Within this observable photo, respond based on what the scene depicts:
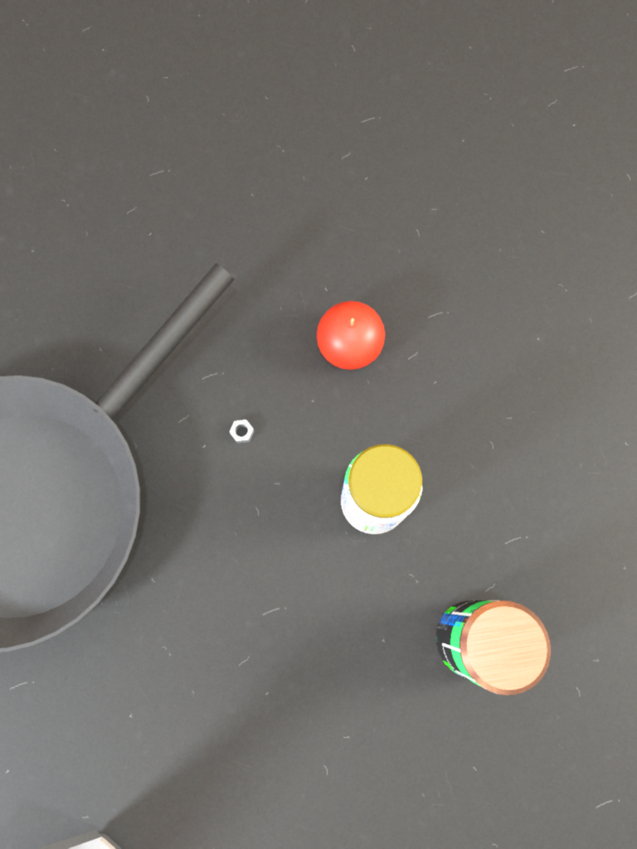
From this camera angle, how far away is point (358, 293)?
72.1 cm

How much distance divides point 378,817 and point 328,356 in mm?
401

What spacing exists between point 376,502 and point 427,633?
169 mm

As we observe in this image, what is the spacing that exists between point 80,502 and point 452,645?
355mm

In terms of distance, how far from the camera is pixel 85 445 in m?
0.68

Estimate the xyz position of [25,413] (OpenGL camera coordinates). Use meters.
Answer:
(-0.278, 0.011, -0.685)

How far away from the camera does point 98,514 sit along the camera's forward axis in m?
0.67

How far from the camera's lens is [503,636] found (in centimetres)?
52.6

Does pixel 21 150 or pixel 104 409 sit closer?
pixel 104 409

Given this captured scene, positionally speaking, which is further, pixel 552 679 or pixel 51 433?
pixel 51 433

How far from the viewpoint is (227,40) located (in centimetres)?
79.1

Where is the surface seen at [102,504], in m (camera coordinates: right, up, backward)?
(-0.199, -0.074, -0.668)

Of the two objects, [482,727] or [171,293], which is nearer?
[482,727]

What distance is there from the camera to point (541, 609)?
0.65 m

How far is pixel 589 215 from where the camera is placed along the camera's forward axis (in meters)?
0.74

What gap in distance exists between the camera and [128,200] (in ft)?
2.45

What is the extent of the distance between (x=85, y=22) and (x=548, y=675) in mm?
822
